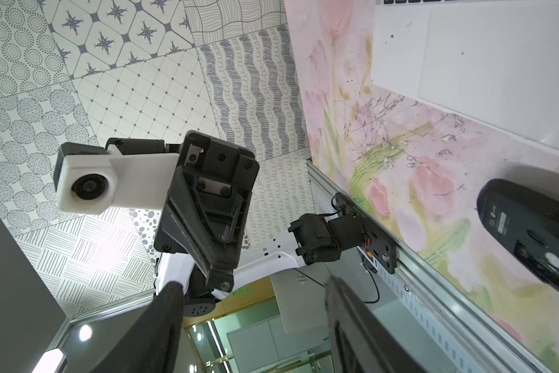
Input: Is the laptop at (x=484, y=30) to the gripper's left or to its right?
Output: right
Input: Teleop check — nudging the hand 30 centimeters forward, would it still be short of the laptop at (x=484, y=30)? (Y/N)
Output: N
